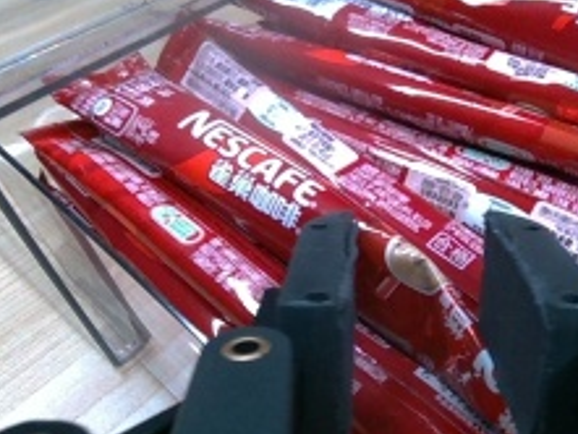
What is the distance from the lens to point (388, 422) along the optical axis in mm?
94

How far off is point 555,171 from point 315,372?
0.083m

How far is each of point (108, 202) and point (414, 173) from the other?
69 mm

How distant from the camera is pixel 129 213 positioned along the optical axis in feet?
0.417

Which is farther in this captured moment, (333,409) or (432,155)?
(432,155)

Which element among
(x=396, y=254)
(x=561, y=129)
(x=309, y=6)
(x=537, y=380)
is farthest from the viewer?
(x=309, y=6)

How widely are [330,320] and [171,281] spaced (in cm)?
6.0

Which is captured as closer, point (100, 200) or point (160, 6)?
point (100, 200)

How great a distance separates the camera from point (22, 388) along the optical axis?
0.666 feet

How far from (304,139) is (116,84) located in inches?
1.90

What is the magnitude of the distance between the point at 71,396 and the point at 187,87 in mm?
116

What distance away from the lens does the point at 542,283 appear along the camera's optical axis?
72mm

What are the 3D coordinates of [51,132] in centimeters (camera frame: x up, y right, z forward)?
(1.9, -5.4, 13.9)

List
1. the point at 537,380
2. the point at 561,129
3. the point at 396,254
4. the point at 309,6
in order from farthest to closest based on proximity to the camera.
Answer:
1. the point at 309,6
2. the point at 561,129
3. the point at 396,254
4. the point at 537,380

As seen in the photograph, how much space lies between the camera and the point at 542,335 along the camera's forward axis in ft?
0.221

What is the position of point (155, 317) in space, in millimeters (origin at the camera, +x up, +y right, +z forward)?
(-25, -32, 145)

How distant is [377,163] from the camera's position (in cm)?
13.3

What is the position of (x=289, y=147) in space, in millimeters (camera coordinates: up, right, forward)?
(16, 0, 133)

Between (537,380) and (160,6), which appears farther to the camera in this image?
(160,6)

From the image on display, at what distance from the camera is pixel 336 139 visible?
133mm

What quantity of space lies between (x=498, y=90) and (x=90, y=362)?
0.534ft

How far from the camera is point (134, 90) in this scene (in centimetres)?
14.3

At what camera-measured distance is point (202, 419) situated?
5.9 cm
